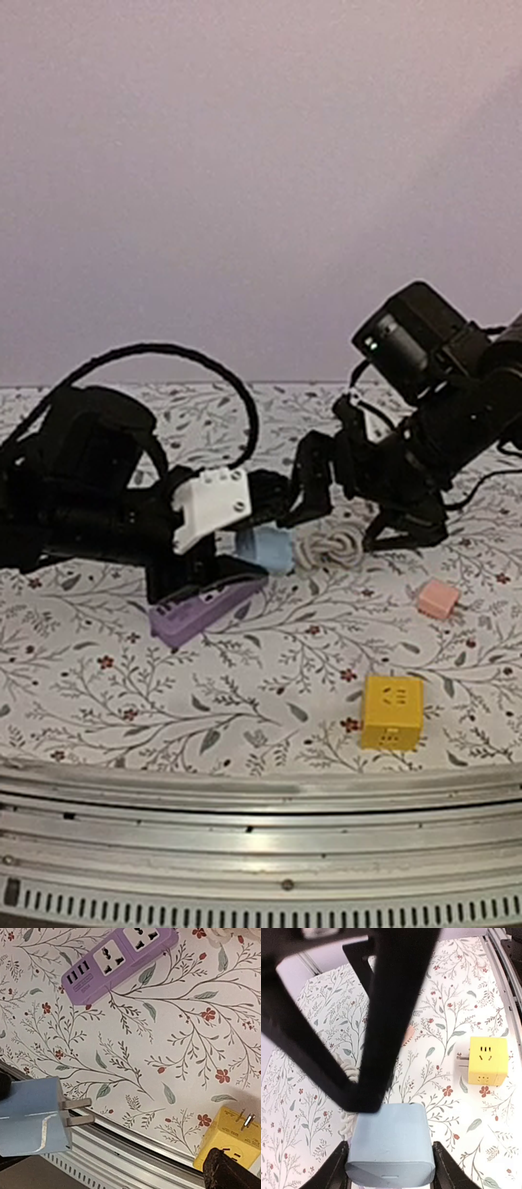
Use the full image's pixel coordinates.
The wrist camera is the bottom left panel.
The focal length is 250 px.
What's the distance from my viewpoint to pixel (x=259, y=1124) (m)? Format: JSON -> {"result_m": 0.269}
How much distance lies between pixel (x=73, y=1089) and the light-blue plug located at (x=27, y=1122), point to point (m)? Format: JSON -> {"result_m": 0.279}
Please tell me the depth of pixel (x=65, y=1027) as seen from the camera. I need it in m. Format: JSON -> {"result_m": 0.361}
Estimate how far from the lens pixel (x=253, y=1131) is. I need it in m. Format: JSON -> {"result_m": 0.249}
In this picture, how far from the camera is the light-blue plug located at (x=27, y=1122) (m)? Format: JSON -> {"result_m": 0.108}
